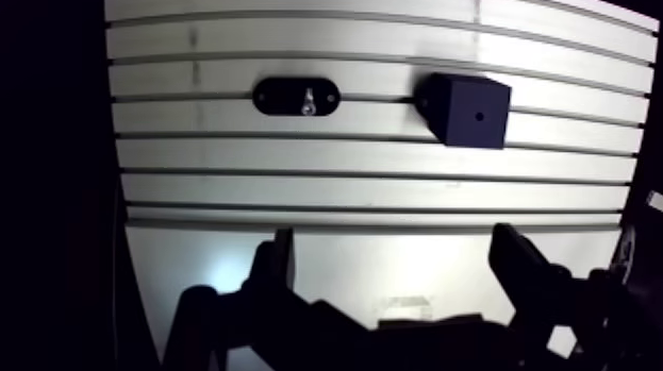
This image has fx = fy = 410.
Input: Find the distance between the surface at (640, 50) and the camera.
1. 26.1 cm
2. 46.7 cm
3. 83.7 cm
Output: 2. 46.7 cm
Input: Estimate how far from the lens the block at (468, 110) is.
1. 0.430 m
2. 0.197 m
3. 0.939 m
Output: 1. 0.430 m
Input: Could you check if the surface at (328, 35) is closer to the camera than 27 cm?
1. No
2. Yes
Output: 1. No
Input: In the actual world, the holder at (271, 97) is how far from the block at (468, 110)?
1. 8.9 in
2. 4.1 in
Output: 1. 8.9 in
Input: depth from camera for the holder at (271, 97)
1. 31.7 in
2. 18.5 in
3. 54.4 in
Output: 2. 18.5 in
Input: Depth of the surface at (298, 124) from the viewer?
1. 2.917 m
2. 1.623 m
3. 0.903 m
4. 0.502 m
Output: 4. 0.502 m
